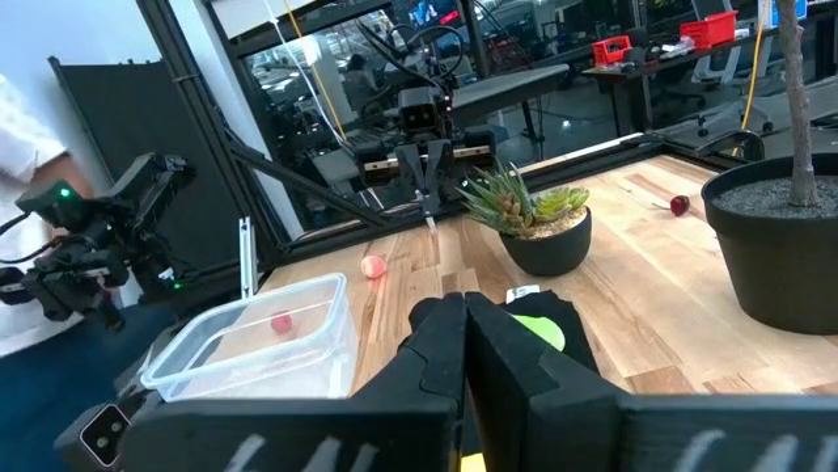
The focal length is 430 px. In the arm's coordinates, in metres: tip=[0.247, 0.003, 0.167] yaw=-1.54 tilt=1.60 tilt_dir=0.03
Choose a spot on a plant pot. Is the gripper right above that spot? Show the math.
Plant pot: at (547, 256)
Spot straight below the gripper: below the picture
Gap right in the picture ~ 0.079 m
Gap up in the picture ~ 0.324 m
Picture right, in the arm's axes = (cos(yaw), sin(yaw)) = (cos(-1.54), sin(-1.54)) = (0.031, -1.000)
Picture up, in the arm's axes = (-sin(yaw), cos(yaw)) = (1.000, 0.031)
Move = gap right * picture right + gap up * picture up = 0.079 * (0.031, -1.000) + 0.324 * (1.000, 0.031) = (0.326, -0.069) m
Target = tip + move = (0.247, 0.003) + (0.326, -0.069) = (0.573, -0.066) m
Length of the move = sqrt(0.326**2 + (-0.069)**2) = 0.333 m
Lined up (within 0.02 m)? 0.333 >= 0.02, so no
